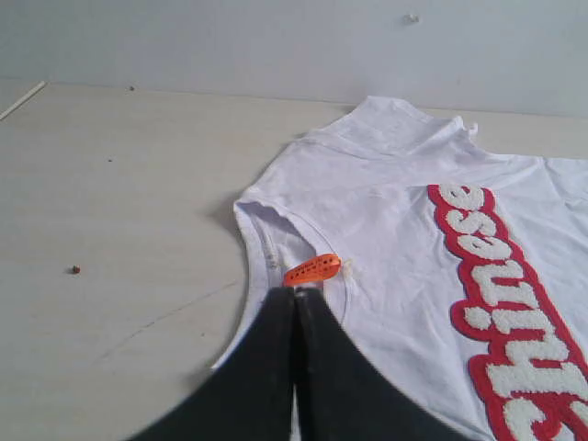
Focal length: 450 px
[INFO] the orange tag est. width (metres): 0.018
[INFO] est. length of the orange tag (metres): 0.049
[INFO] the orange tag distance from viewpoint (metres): 0.355
